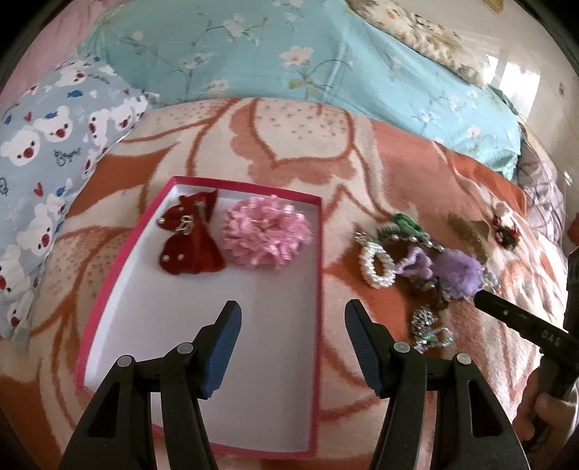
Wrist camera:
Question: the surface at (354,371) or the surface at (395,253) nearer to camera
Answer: The nearer one is the surface at (354,371).

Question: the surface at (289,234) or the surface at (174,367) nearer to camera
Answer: The nearer one is the surface at (174,367).

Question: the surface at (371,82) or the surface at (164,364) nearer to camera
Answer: The nearer one is the surface at (164,364).

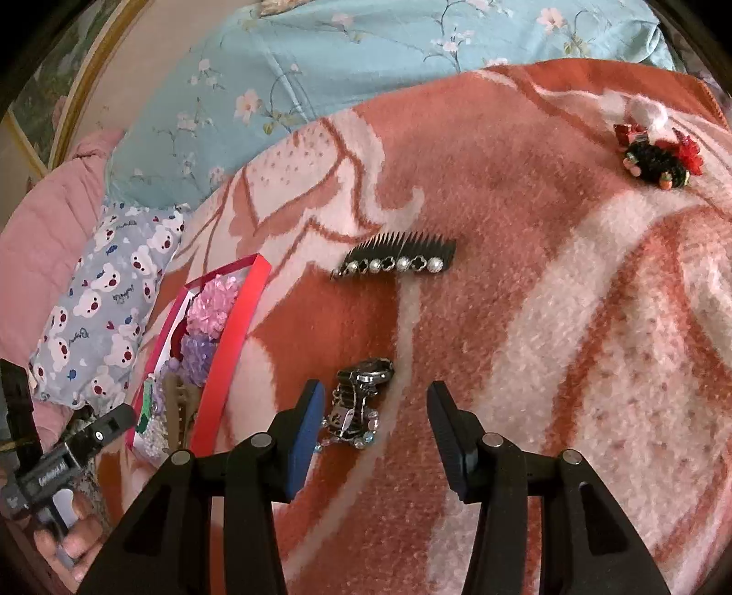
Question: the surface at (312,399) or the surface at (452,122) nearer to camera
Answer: The nearer one is the surface at (312,399).

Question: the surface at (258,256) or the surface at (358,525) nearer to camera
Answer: The nearer one is the surface at (358,525).

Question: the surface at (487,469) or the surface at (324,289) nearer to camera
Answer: The nearer one is the surface at (487,469).

